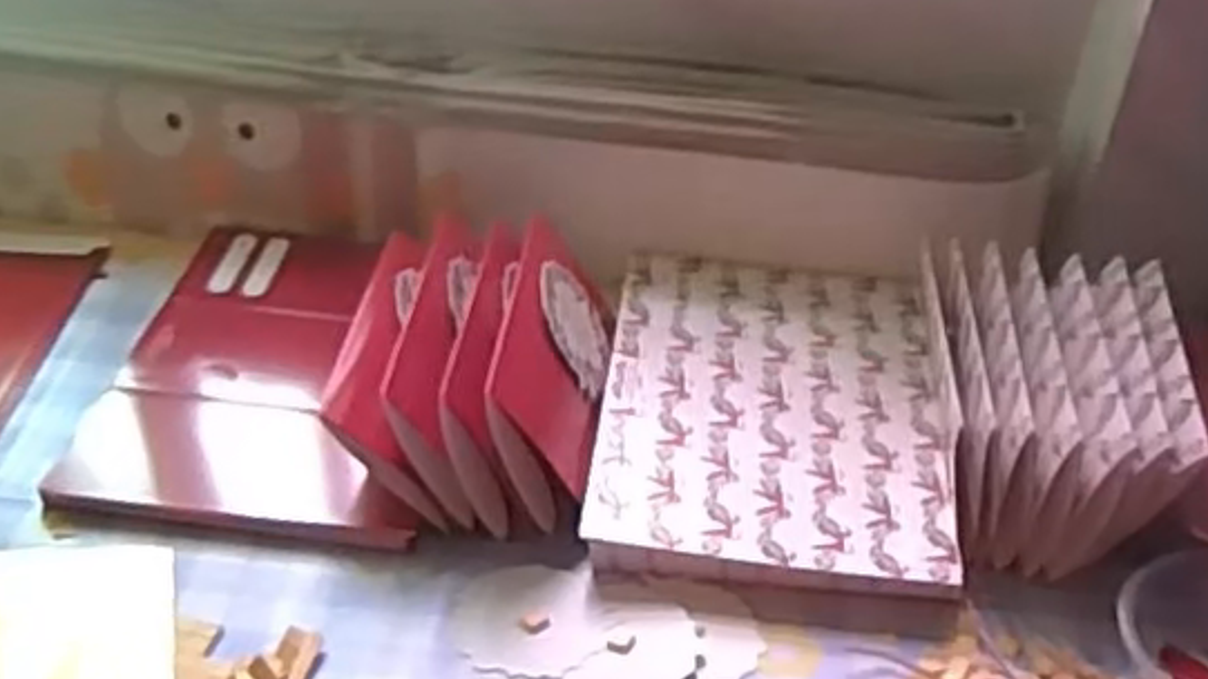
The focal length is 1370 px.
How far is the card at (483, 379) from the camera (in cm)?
68.7
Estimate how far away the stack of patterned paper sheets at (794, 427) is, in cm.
72.8
